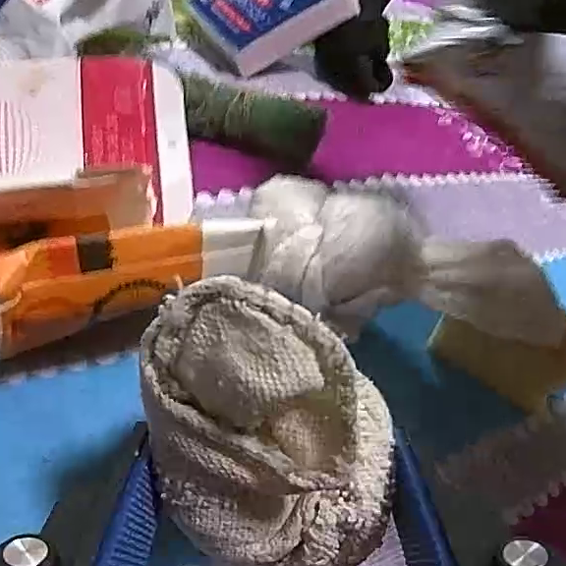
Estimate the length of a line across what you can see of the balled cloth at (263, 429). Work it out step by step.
Physical size ≈ 4.6 cm
Edge pixels: (148, 446), (389, 412)
Size in pixels = √((389 − 148)² + (446 − 412)²) = 243 px
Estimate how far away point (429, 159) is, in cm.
29.5
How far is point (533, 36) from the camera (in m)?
0.146
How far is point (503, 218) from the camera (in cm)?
28.5
